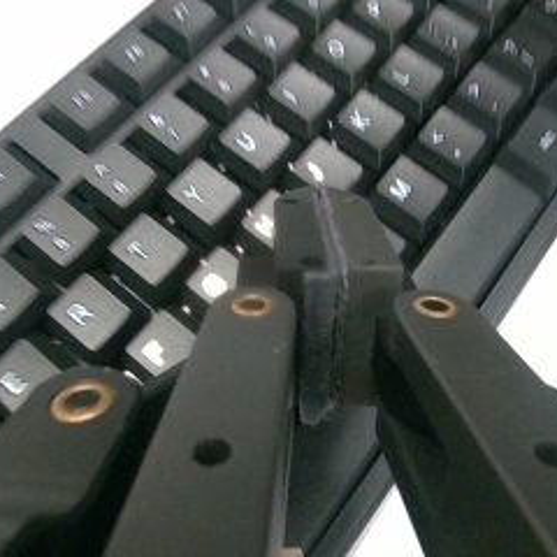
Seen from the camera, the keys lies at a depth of 12 cm.
